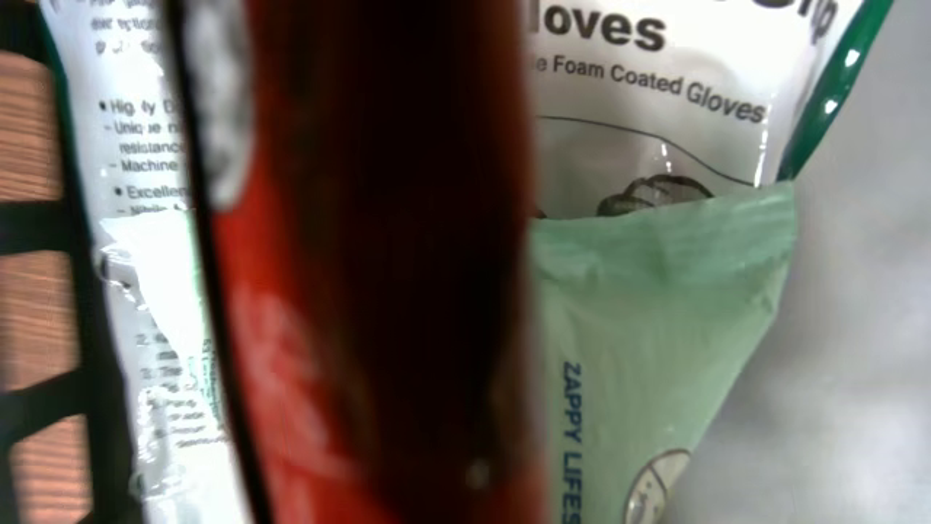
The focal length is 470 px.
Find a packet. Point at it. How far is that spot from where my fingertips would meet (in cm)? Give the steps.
Where the fingertips would meet: pixel (463, 428), depth ≈ 9.5 cm
Packet: pixel (690, 88), depth ≈ 8.1 cm
Ahead = object depth − fingertip depth = 8.1 − 9.5 = -1.4 cm
Right of the fingertips ≈ 3.9 cm
Down from the fingertips ≈ -6.3 cm
Total distance = √(ahead² + right² + down²) = √((-1.4)² + 3.9² + (-6.3)²) = 7.5 cm
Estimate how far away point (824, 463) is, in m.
0.109
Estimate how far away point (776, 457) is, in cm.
10.8
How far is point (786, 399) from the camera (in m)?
0.105
